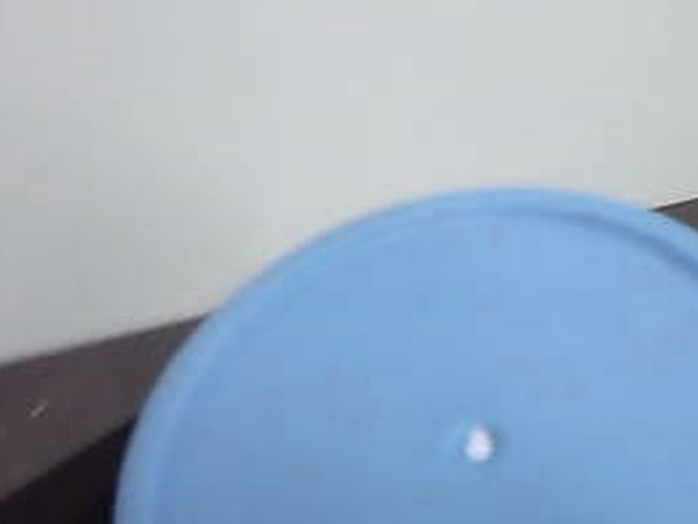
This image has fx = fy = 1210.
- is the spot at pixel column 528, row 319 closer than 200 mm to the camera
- Yep
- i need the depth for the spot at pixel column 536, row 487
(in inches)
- ~3.5 in
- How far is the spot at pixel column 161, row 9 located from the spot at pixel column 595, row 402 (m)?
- ~0.636 m
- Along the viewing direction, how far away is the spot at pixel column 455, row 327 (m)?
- ~0.100 m
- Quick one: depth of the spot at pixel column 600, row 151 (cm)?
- ~84.1 cm
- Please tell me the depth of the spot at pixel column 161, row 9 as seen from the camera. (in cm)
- ~69.8 cm
